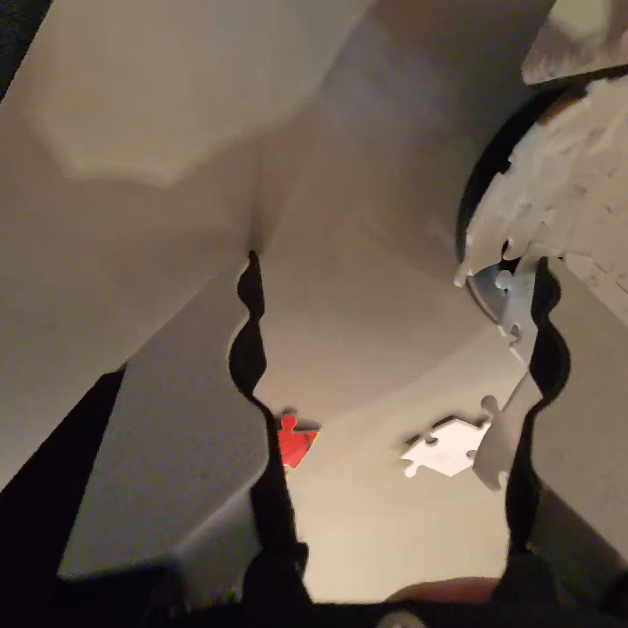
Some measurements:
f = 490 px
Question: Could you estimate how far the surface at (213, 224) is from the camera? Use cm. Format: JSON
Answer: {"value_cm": 15.3}

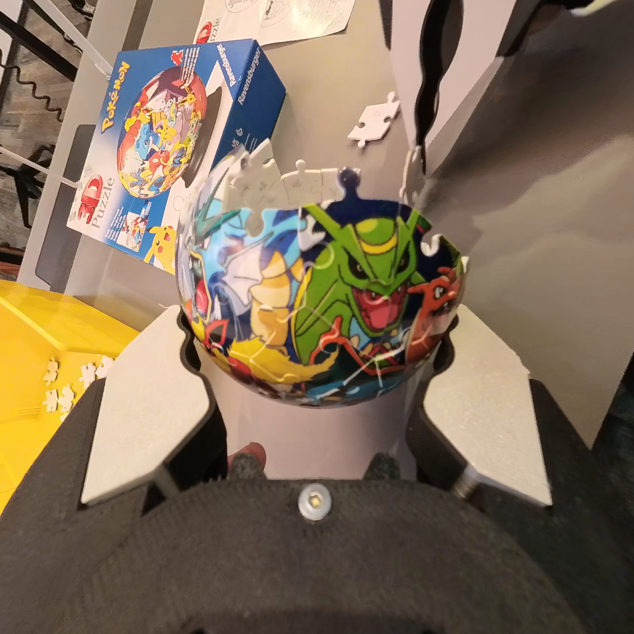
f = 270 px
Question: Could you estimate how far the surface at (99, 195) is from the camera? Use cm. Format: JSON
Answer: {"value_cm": 27.0}

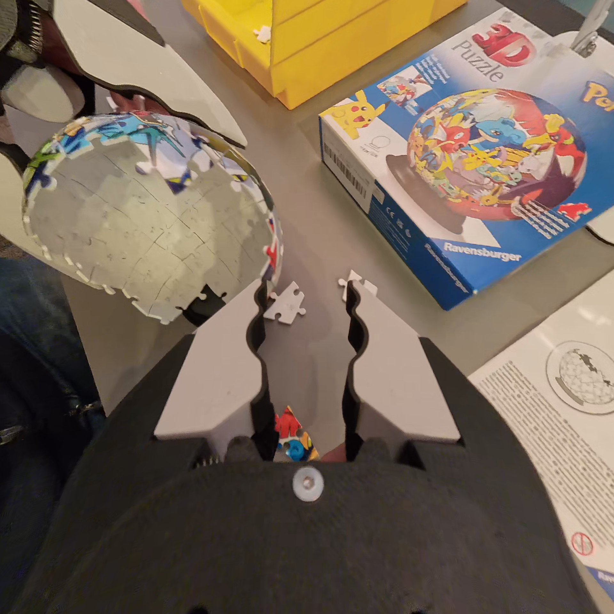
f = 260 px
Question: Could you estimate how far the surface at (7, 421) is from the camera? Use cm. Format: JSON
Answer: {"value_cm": 18.1}

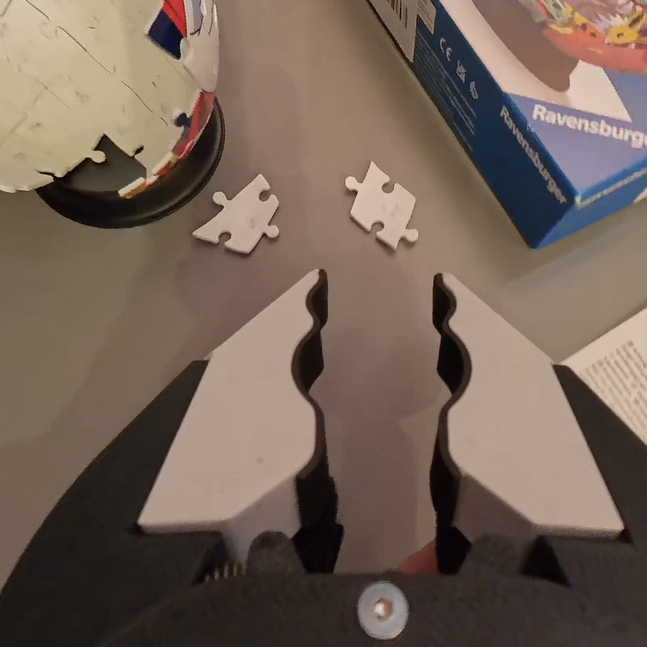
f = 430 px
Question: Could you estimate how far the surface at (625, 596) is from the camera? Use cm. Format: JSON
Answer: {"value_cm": 5.0}

